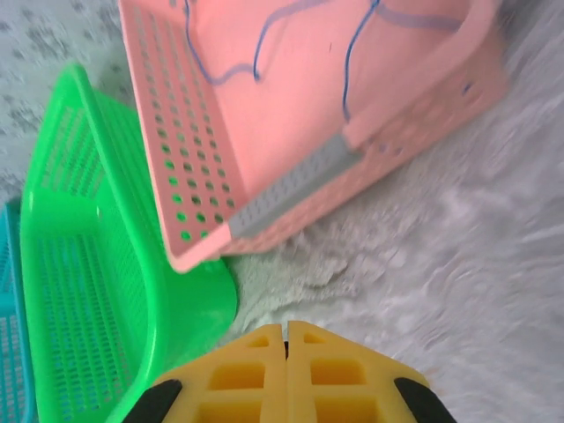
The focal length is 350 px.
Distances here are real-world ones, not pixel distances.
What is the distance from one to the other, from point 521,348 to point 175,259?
0.625 ft

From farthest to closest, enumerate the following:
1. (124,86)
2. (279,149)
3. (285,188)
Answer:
(124,86), (279,149), (285,188)

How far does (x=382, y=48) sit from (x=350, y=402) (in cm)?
21.5

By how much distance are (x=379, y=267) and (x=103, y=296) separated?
0.376 meters

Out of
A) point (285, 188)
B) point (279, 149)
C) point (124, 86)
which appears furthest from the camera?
point (124, 86)

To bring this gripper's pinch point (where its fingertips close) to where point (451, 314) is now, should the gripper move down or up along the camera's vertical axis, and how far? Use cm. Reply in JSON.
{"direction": "down", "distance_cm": 1.9}

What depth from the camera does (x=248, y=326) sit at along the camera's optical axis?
28.7 centimetres

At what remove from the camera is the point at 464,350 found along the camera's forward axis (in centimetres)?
17.6

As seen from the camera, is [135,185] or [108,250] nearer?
[135,185]

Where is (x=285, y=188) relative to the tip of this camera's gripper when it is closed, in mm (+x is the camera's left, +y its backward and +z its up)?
(0, -63, 46)

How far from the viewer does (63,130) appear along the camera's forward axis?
1.409 ft

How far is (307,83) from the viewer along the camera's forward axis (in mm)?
258

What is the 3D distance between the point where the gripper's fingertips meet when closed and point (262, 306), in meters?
0.190

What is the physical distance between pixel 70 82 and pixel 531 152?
43.9 centimetres

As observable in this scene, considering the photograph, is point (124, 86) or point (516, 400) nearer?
point (516, 400)

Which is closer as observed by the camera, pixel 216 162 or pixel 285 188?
pixel 285 188

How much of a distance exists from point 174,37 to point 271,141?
6.54 inches

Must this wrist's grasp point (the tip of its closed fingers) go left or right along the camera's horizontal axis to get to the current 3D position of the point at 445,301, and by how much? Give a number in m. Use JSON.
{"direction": "right", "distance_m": 0.087}

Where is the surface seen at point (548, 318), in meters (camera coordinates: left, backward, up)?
(-0.120, -0.154, -0.048)

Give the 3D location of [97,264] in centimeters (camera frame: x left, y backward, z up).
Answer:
(25.4, -46.7, -7.2)

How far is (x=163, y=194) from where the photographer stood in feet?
0.790

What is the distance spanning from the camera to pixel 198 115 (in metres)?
0.308

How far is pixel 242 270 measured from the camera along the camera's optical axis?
297mm

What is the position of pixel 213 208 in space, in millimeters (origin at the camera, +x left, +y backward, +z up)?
(53, -264, 3)

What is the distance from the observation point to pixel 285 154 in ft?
0.882

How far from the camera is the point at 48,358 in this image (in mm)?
368

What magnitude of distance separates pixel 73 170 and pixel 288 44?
359 mm
